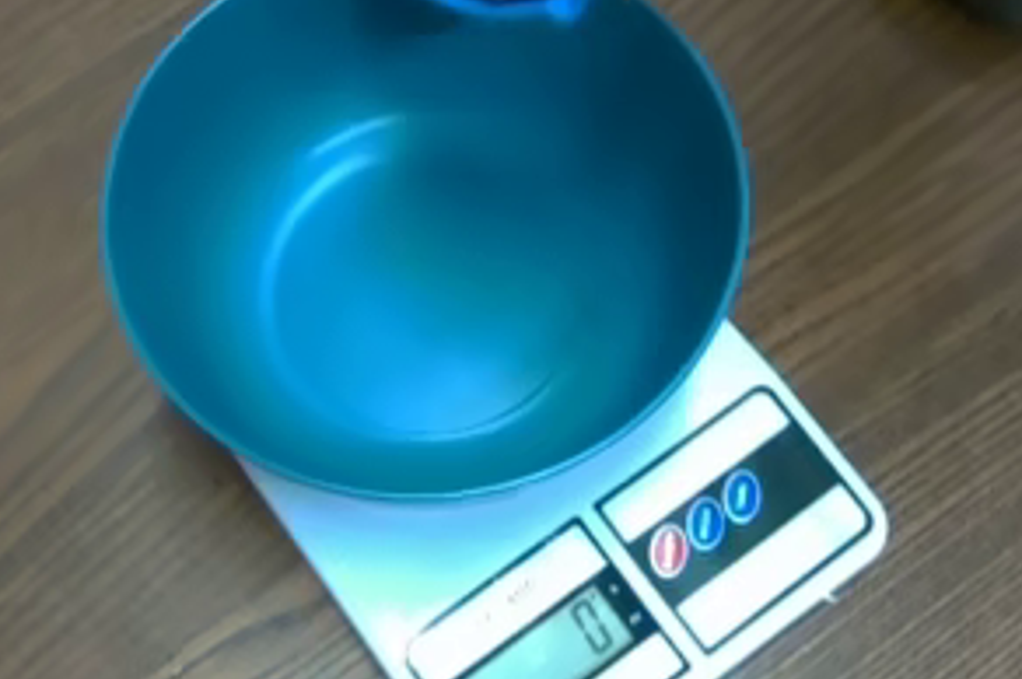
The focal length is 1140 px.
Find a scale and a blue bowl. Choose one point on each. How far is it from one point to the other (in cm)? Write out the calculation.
Scale: pixel (558, 603), depth ~ 34.0 cm
Blue bowl: pixel (425, 194), depth ~ 36.8 cm
Difference across the image ~ 13.4 cm
Depth difference = 36.8 - 34.0 = 2.8 cm
Total distance = sqrt(difference across the image**2 + depth difference**2) = sqrt(13.4**2 + 2.8**2) = 13.7 cm
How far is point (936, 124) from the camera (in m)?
0.41
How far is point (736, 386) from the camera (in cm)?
35.7
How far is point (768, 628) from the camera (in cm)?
33.9
